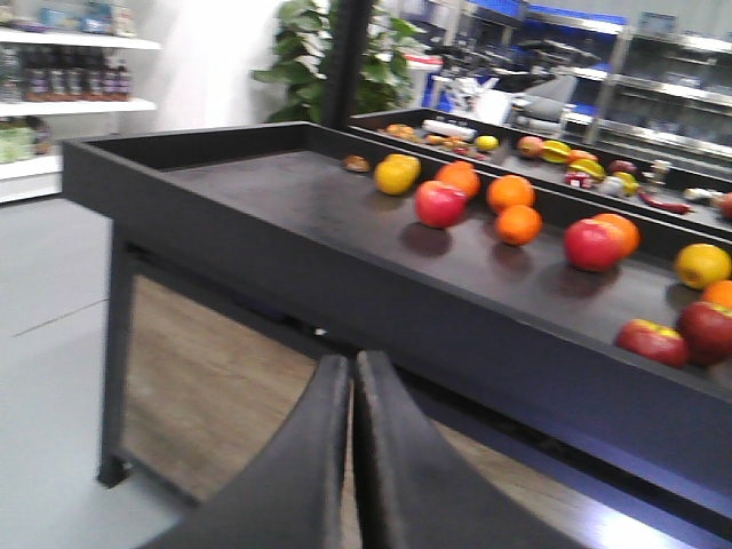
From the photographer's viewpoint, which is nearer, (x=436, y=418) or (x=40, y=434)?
(x=436, y=418)

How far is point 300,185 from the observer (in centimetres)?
119.7

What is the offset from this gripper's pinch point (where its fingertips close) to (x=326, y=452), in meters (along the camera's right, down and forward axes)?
(-0.004, -0.002, -0.040)

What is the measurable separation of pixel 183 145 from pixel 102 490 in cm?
75.0

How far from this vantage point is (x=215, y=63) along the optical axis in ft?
9.436

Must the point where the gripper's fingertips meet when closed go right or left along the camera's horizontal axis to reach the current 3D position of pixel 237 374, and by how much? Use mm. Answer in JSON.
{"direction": "left", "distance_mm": 198}

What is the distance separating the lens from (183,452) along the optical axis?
108.1cm

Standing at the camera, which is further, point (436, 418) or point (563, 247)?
point (563, 247)

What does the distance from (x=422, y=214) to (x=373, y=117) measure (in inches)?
32.61

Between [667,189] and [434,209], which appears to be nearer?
[434,209]

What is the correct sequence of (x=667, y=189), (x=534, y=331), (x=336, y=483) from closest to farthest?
(x=336, y=483) → (x=534, y=331) → (x=667, y=189)

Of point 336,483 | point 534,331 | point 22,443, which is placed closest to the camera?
point 336,483

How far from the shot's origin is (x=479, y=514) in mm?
65

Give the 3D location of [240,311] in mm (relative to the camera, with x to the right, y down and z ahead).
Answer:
(-184, 100, 921)

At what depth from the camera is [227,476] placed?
103.4cm

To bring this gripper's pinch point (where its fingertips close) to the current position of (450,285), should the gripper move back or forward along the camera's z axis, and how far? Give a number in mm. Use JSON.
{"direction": "forward", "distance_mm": 558}

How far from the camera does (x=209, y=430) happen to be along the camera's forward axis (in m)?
1.031

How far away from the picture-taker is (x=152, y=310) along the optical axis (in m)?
1.033

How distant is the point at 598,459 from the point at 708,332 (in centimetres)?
21.7

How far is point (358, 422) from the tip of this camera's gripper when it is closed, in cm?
1.0

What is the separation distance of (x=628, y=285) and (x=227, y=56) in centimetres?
246.5

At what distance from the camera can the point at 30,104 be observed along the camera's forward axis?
249.8 cm

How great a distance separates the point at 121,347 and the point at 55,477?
0.376m

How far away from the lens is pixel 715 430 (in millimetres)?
557

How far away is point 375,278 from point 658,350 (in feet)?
1.070

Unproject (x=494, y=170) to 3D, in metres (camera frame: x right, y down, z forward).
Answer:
(0.351, -0.197, 1.417)

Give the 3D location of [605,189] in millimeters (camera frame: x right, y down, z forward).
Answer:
(704, -170, 1597)
